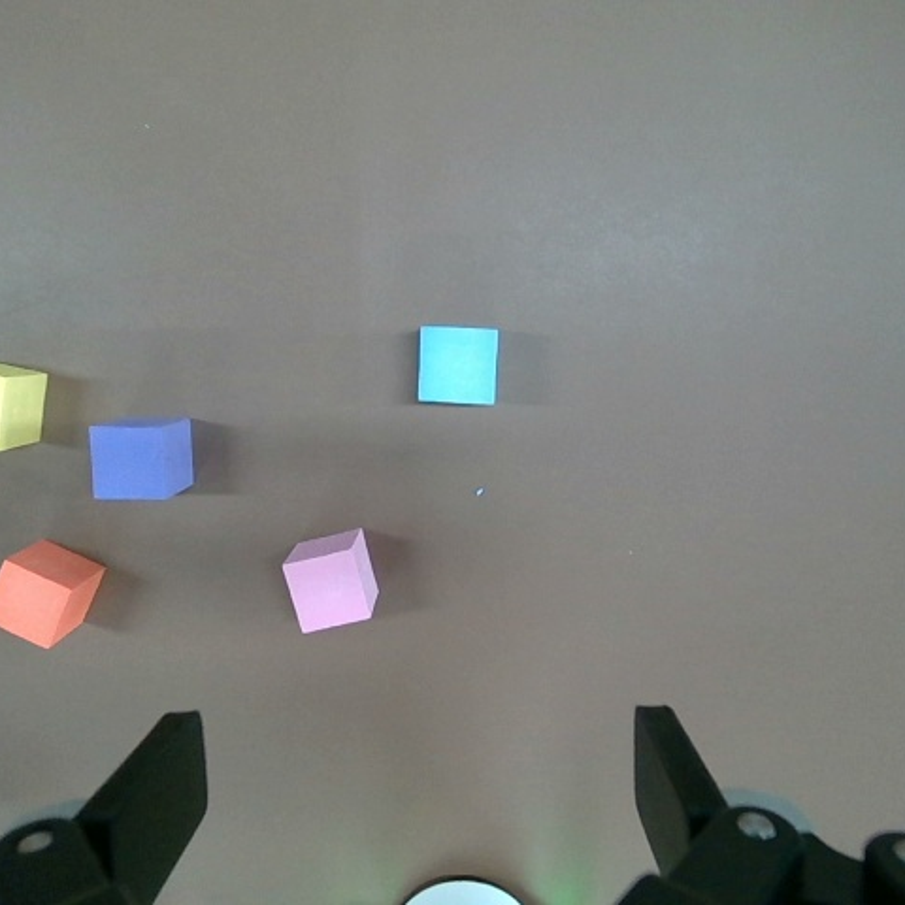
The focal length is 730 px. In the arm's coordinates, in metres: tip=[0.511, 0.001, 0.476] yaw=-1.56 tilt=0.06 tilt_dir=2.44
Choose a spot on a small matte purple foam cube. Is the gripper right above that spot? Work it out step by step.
Small matte purple foam cube: pixel (327, 570)
Where the gripper would land: (472, 434)
Error right in the picture ≈ -0.117 m
Error up in the picture ≈ -0.101 m
Picture right, in the arm's axes = (cos(yaw), sin(yaw)) = (cos(-1.56), sin(-1.56)) = (0.011, -1.000)
Picture up, in the arm's axes = (-sin(yaw), cos(yaw)) = (1.000, 0.011)
Move = error right × picture right + error up × picture up = -0.117 × (0.011, -1.000) + (-0.101) × (1.000, 0.011) = (-0.102, 0.116) m
New position = tip + move = (0.511, 0.001) + (-0.102, 0.116) = (0.409, 0.117) m
Distance to move = √((-0.102)² + 0.116²) = 0.154 m
Lined up (within 0.02 m)? 0.154 ≥ 0.02, so no
